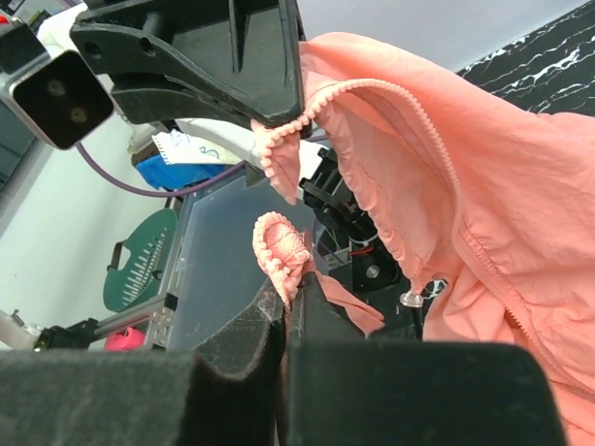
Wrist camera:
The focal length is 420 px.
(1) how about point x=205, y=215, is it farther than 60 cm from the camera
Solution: yes
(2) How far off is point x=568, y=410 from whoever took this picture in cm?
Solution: 32.4
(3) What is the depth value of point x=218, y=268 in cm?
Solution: 83.3
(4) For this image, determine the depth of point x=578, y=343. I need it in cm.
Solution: 31.3
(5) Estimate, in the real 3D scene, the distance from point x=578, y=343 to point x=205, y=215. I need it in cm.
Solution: 80.5
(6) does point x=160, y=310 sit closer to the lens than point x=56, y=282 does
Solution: yes
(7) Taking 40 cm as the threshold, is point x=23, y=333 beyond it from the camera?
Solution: yes
